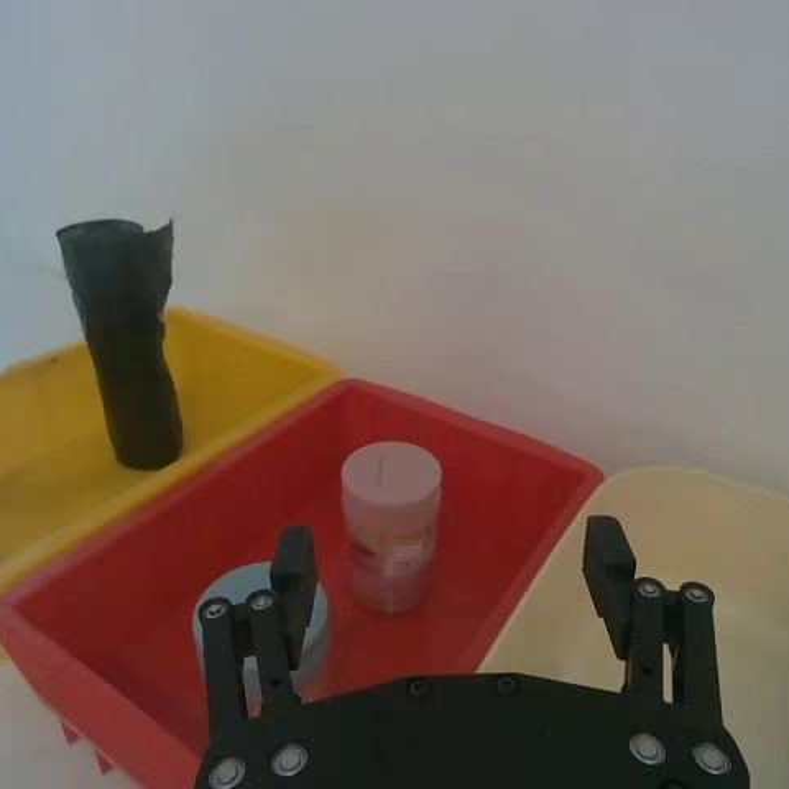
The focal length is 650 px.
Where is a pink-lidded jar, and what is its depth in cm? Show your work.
Pixel: (392, 477)
Edge pixels: (392, 441), (392, 612)
Size in pixels = 612 - 441 = 171 px
Physical size: about 9.1 cm
Distance = focal length * physical size / size in pixels = 650 * 9.1 / 171 = 34.6 cm
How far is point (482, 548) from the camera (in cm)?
38.9
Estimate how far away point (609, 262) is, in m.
0.384
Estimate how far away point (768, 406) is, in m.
0.369
